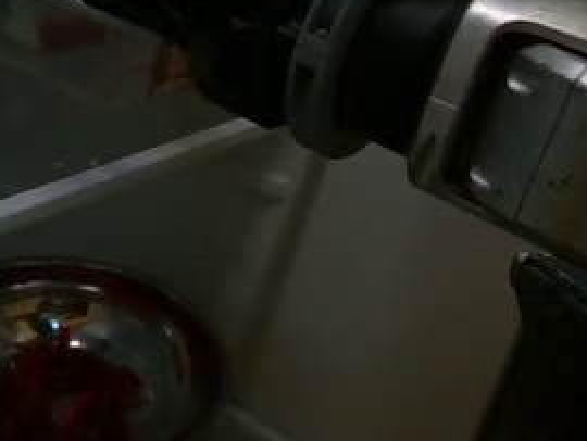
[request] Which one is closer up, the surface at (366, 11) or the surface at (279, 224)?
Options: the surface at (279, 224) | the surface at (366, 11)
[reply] the surface at (366, 11)
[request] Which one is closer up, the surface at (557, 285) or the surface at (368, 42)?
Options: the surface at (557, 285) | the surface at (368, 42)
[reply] the surface at (557, 285)
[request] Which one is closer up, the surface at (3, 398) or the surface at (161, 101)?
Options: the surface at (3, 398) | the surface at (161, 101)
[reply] the surface at (161, 101)
